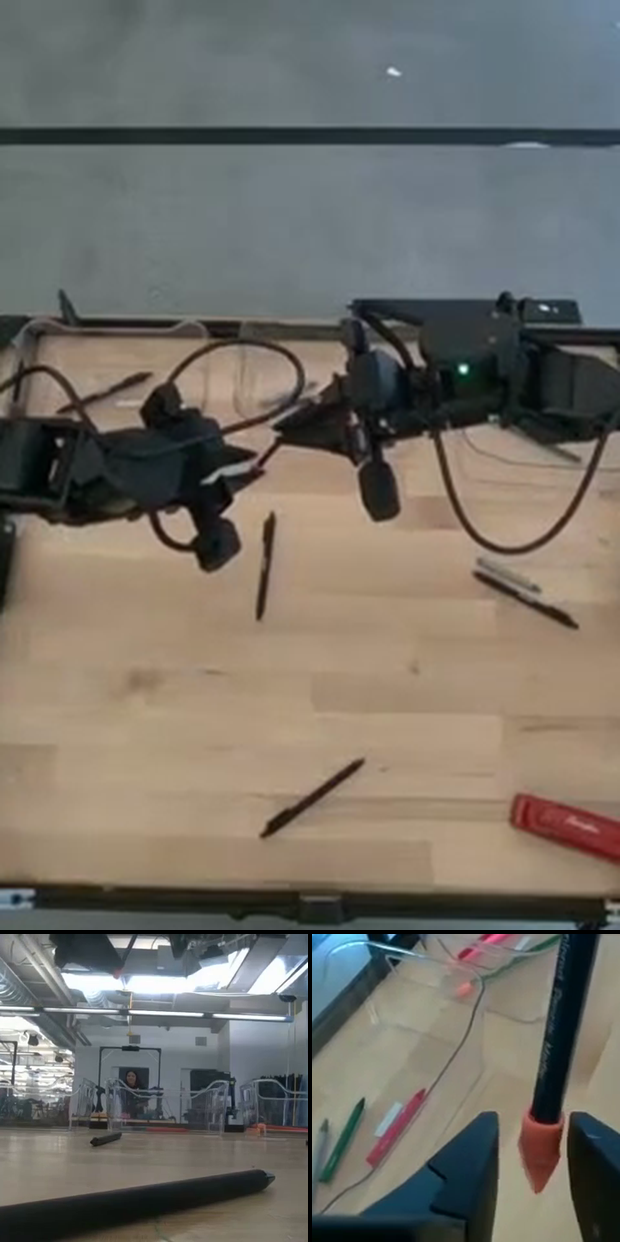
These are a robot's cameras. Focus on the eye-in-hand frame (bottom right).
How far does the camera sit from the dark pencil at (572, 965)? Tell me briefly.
0.090m or so.
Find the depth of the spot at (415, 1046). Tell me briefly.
Roughly 0.486m from the viewpoint.
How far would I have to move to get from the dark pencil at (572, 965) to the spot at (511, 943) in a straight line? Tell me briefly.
Around 0.507m, point to point.
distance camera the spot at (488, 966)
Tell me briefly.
0.546m.
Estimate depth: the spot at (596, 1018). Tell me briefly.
Maybe 0.474m.
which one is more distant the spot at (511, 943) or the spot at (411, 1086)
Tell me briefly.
The spot at (511, 943), I'd say.
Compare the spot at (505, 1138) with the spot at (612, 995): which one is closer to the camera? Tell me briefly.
The spot at (505, 1138) is nearer the lens.
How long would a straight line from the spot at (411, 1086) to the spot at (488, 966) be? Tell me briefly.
Around 0.199m, point to point.
